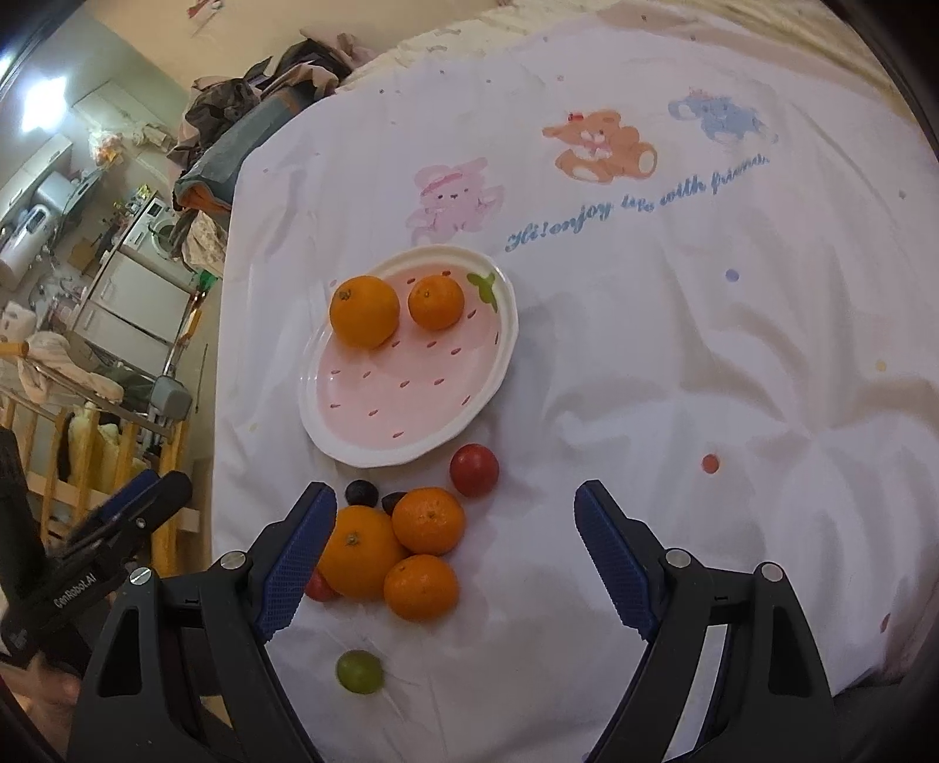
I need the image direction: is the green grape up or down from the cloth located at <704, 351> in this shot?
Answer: Down.
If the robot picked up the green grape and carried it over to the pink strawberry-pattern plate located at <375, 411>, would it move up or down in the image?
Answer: Up.
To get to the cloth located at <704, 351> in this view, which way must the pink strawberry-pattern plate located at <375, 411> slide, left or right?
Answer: Right.
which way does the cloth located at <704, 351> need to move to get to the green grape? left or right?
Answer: Left.
